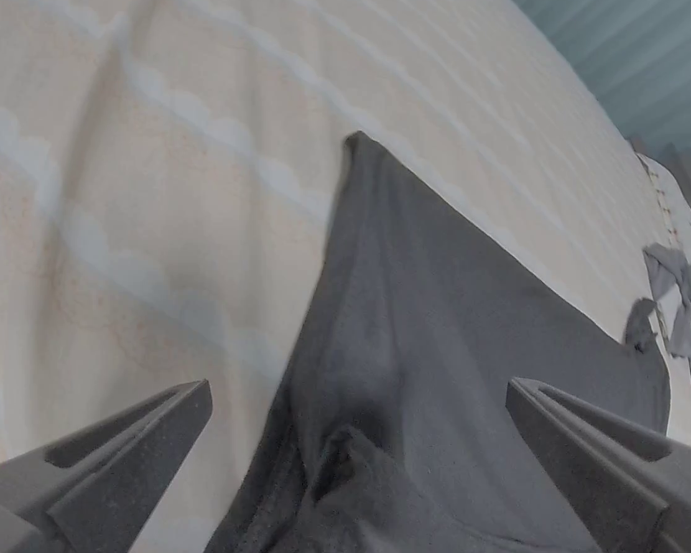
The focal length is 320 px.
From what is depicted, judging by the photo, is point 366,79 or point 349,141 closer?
point 349,141

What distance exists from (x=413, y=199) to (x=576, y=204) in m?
0.30

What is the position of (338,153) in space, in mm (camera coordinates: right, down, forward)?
(-4, -69, 175)

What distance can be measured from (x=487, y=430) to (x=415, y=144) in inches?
7.44

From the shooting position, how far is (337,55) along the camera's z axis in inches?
7.79

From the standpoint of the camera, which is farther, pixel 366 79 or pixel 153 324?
pixel 366 79

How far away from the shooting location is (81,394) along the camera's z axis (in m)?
0.09

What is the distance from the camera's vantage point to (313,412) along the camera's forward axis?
0.12 m

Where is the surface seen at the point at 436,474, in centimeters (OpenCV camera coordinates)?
(4.2, 9.6, 14.1)

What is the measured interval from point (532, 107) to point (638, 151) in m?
1.42

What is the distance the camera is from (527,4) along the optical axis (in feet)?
2.95

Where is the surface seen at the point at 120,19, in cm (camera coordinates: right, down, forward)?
(-12.4, -13.3, 11.8)

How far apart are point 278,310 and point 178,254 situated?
4.7cm

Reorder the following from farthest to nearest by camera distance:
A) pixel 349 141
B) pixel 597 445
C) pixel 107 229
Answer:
pixel 349 141 → pixel 107 229 → pixel 597 445

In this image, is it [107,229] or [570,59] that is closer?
[107,229]

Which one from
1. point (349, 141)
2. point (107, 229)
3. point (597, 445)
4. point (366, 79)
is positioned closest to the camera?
point (597, 445)

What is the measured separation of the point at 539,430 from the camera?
77 millimetres

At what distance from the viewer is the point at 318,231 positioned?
0.16 m

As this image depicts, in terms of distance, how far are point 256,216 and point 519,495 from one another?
0.22 metres

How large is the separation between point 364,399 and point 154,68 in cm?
18.7

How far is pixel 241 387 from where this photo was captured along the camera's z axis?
0.395 ft

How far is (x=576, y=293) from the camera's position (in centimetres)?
27.9

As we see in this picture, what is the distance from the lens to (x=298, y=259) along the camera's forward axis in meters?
0.15
